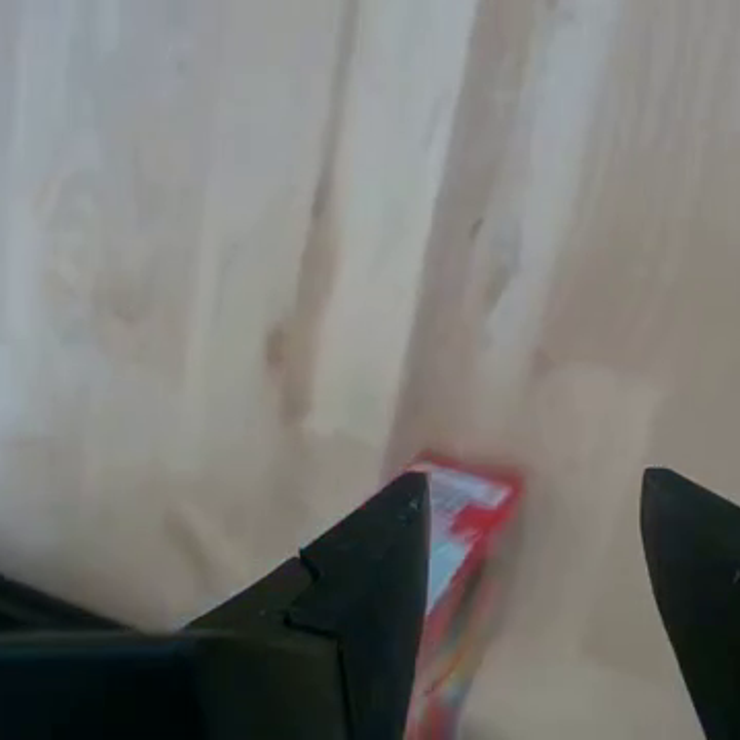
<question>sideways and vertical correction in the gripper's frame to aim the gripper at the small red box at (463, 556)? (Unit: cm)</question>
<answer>1.2 cm left / 6.8 cm down</answer>
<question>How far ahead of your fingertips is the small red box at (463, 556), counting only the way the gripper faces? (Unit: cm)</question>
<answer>8.0 cm</answer>
